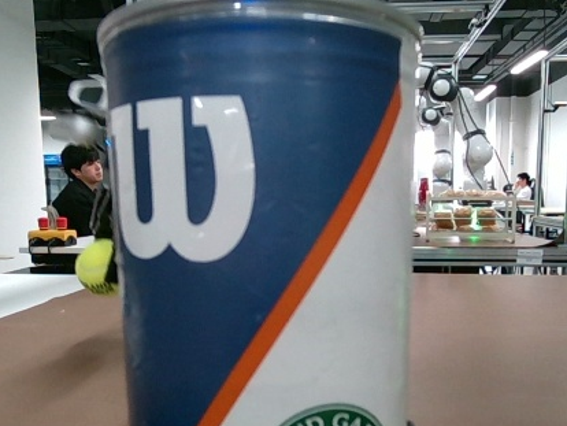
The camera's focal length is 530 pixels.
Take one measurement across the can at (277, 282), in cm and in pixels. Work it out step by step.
Real size ≈ 5.8 cm
Edges: (122, 282), (407, 282)
Apparent size = 407 - 122 = 285 px
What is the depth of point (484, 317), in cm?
75.3
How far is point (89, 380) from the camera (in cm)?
50.8
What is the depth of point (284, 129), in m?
0.091
